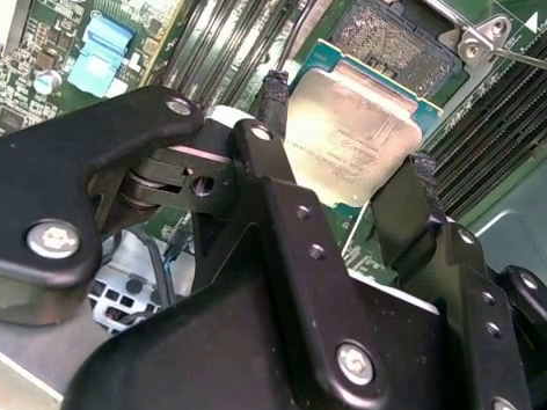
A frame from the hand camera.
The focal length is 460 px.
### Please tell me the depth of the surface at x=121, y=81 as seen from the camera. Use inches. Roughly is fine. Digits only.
8

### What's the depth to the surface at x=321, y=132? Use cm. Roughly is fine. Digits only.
14

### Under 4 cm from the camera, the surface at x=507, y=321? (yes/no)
No

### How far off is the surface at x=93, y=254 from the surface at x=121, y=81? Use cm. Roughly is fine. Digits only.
16

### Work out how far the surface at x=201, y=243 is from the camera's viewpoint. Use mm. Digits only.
107

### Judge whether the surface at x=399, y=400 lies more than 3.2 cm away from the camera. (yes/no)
Yes

